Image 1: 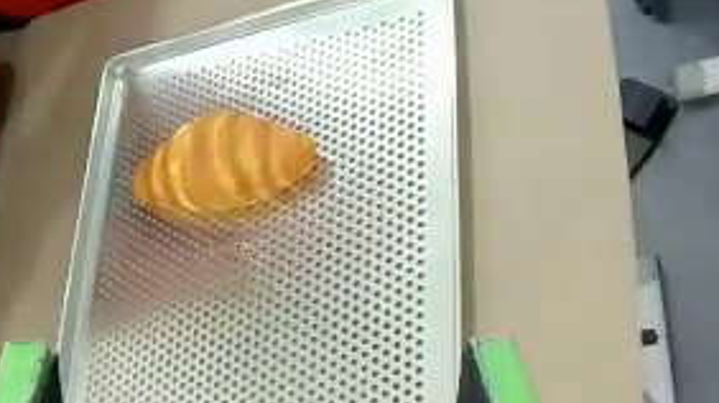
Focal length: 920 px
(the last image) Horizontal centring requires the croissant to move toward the right.
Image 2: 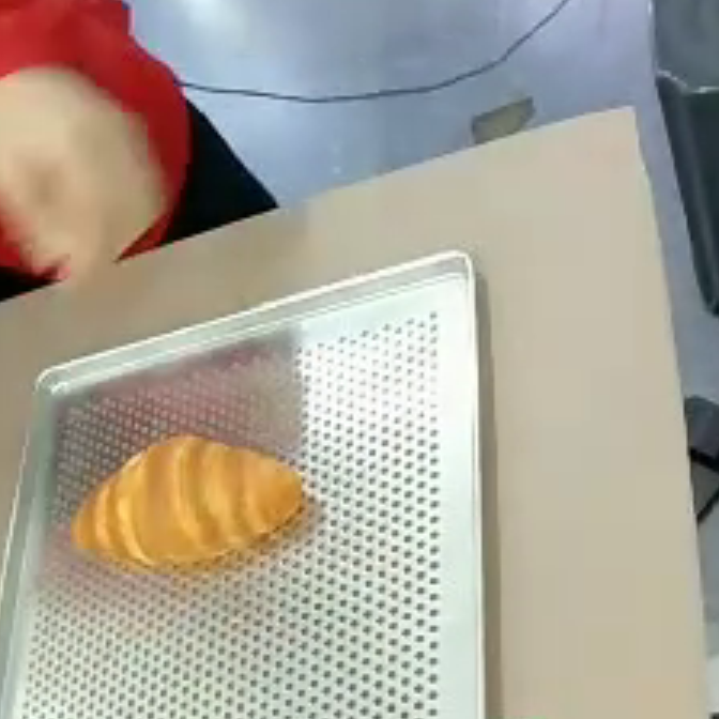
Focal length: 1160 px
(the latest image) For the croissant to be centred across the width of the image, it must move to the right.
